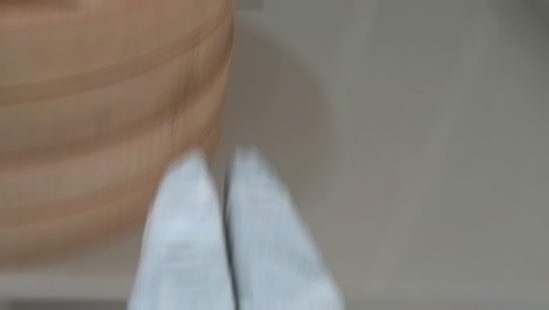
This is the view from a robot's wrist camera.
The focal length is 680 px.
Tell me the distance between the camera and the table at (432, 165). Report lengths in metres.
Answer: 0.400 meters
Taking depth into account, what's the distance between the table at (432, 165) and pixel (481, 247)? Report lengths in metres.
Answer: 0.058 meters
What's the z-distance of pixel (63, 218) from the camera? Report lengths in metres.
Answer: 0.301 meters
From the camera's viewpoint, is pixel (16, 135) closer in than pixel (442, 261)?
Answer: Yes
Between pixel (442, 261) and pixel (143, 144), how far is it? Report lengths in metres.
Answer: 0.157 meters
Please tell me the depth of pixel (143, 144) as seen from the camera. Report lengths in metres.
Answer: 0.308 meters
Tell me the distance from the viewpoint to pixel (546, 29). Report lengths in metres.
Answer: 0.523 meters
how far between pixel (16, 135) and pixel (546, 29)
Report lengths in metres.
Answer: 0.397 meters
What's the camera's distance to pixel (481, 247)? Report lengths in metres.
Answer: 0.362 meters
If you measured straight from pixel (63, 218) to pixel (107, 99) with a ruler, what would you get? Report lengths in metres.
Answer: 0.062 meters
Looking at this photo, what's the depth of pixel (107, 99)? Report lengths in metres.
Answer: 0.278 meters
